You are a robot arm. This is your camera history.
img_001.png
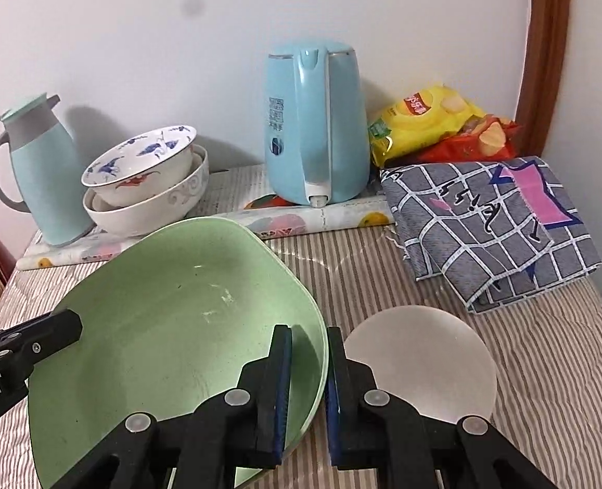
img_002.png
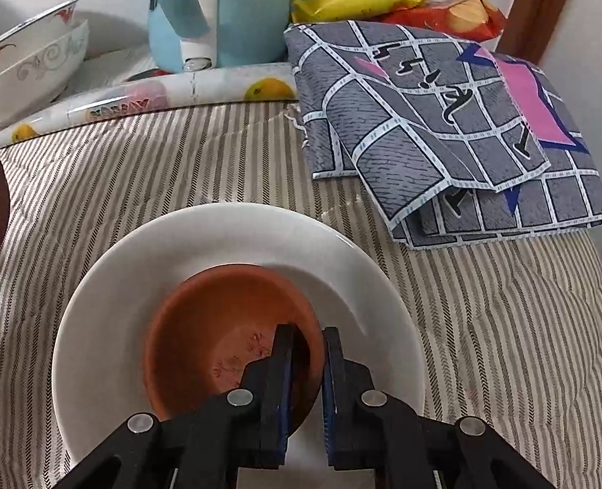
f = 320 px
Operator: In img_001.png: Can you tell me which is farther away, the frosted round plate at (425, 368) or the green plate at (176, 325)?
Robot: The frosted round plate.
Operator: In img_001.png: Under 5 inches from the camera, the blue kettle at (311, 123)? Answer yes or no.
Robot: No.
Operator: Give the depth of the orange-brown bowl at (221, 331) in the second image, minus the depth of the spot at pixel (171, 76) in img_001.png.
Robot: -11.9 inches.
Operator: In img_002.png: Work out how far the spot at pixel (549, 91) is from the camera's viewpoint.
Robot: 8.4 inches.
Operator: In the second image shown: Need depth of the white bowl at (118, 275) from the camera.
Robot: 4.0 inches.
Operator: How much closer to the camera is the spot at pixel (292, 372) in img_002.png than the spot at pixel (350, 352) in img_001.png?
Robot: 5.1 inches.
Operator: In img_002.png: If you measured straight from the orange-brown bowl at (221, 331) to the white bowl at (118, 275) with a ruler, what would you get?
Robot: 1.8 inches.
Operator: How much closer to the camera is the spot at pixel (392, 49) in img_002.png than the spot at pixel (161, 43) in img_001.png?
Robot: 7.2 inches.
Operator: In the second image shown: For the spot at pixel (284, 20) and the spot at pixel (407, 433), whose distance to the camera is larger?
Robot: The spot at pixel (284, 20).
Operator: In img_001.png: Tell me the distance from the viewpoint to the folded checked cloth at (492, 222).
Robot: 12.9 inches.
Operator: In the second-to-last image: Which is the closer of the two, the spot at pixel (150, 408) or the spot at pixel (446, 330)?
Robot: The spot at pixel (150, 408).
